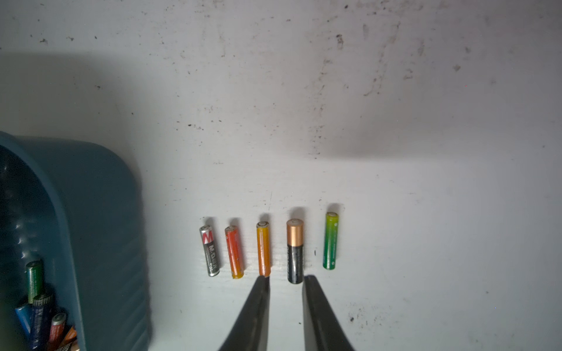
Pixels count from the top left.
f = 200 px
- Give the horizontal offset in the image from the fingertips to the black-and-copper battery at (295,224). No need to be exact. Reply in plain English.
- 0.01 metres to the right to line up with the black-and-copper battery at (295,224).
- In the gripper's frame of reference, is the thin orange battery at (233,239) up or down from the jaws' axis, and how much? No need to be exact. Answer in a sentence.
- In the tool frame, the vertical correction needed to align with the thin orange battery at (233,239) is 0.03 metres down.
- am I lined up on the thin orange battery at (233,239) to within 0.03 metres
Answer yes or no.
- No
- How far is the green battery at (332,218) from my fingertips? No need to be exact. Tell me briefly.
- Approximately 0.07 metres.
